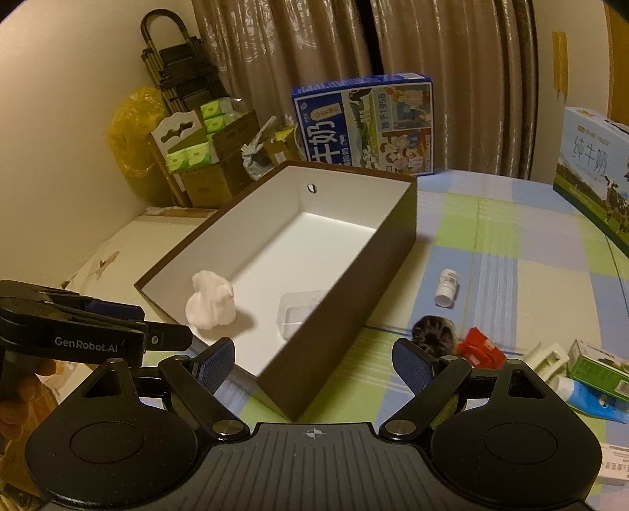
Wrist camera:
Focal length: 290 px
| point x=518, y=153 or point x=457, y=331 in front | point x=457, y=331 |
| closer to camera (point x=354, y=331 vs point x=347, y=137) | point x=354, y=331 |
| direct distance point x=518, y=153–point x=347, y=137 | 43.5 in |
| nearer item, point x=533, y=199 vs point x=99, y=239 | point x=533, y=199 |
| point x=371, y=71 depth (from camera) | 47.0 in |
